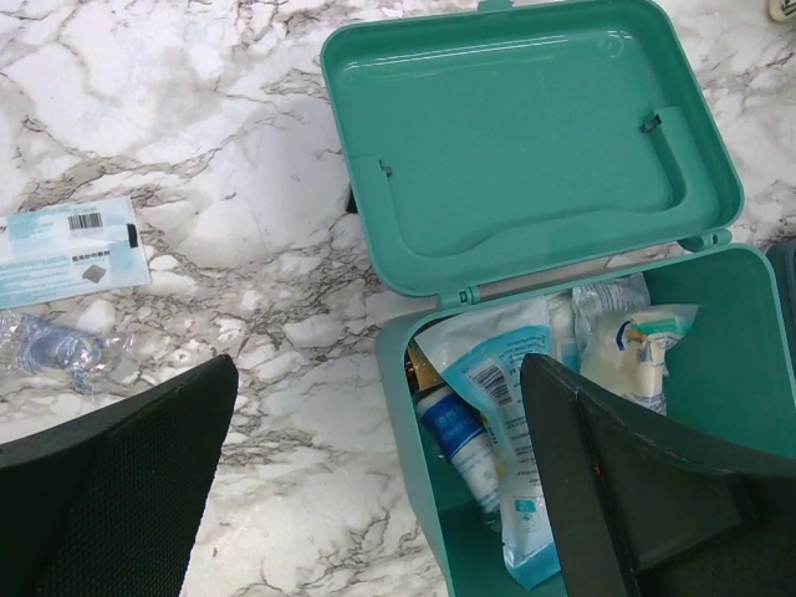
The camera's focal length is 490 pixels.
Which way is the small bottle near [445, 416] from the fingertips, left or right, and how far?
3.6 centimeters right
What distance is the small bottle near [445, 416] from the camera at?
32.1 centimeters
